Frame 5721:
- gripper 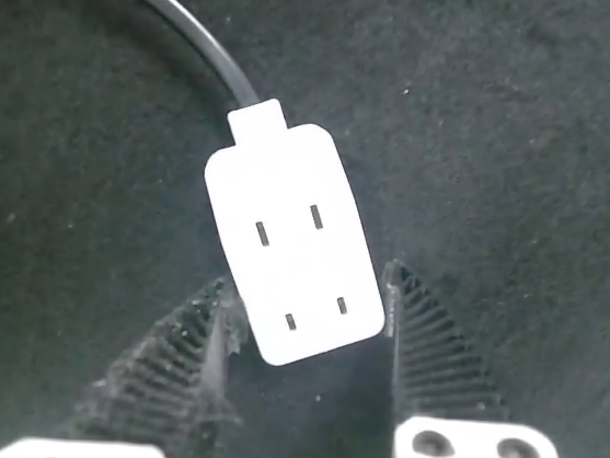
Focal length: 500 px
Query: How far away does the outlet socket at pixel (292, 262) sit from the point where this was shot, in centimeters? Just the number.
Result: 11.2
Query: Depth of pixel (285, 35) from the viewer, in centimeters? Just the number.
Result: 12.2
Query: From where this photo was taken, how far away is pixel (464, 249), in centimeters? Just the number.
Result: 13.8
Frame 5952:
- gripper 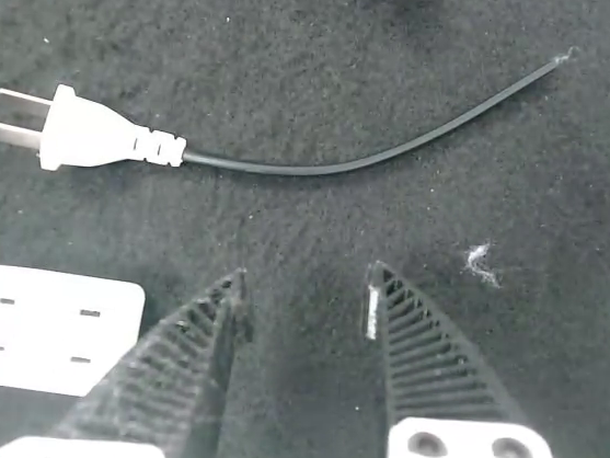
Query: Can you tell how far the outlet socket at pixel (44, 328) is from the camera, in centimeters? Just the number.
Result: 14.0
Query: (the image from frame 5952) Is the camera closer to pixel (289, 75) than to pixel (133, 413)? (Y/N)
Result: N
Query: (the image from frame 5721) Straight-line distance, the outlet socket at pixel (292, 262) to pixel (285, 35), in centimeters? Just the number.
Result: 5.6
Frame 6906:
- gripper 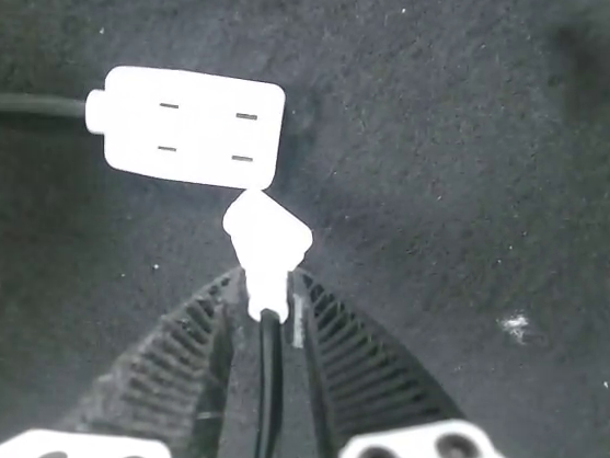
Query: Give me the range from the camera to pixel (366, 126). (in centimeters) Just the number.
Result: 16.1
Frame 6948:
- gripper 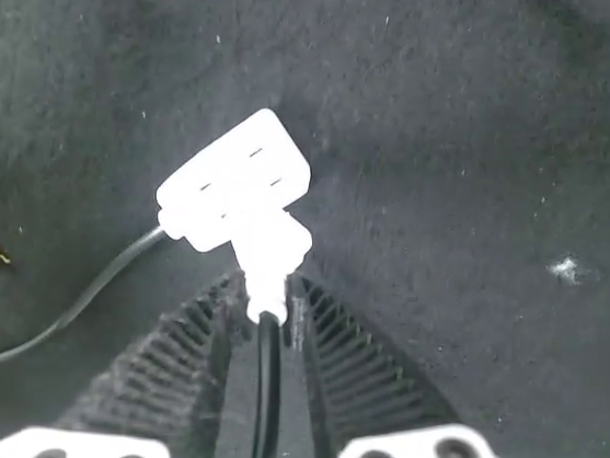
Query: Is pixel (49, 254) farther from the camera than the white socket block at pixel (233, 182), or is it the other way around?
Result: pixel (49, 254)
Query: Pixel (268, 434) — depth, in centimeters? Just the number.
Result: 11.7
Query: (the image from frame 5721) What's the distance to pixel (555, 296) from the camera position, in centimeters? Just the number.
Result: 14.5
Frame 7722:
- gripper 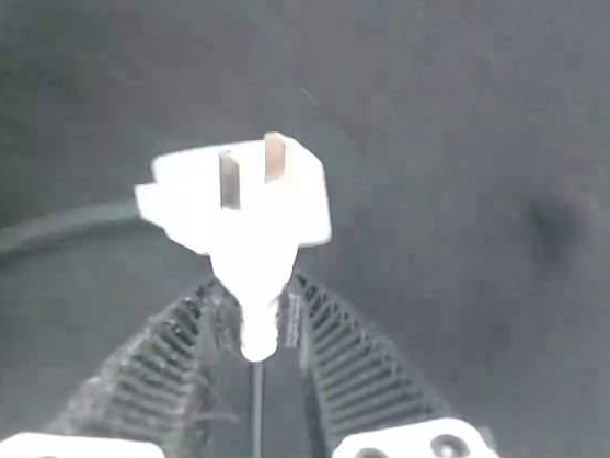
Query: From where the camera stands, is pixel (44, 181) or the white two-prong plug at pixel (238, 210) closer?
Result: white two-prong plug at pixel (238, 210)
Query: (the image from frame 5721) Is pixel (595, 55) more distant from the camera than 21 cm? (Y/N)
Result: N
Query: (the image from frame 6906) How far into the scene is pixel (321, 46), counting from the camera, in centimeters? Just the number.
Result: 15.4
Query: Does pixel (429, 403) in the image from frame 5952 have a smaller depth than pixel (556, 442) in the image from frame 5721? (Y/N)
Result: Y
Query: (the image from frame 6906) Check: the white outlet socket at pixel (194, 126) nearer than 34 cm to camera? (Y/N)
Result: Y
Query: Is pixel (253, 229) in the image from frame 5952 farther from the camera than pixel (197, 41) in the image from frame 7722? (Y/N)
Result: N
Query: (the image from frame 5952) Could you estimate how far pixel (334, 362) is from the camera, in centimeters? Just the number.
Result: 15.1
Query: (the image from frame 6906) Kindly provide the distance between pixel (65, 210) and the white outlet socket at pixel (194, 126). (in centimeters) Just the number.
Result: 5.8
